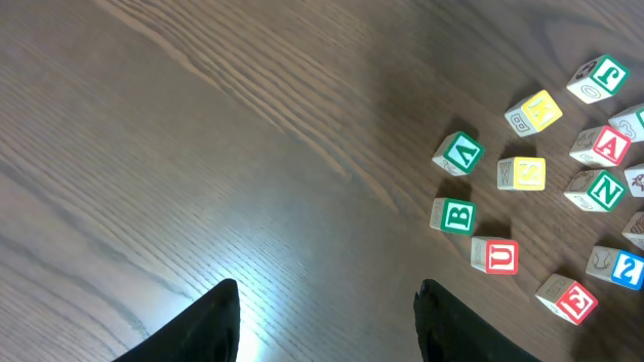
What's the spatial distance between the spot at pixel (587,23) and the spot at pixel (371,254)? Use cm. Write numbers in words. Thirty-three centimetres
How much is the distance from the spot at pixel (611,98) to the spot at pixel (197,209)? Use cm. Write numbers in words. Forty-four centimetres
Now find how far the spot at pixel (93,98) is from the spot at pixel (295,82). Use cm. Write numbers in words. Twenty-one centimetres
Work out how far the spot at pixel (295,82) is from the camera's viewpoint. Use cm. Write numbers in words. Thirty-four centimetres
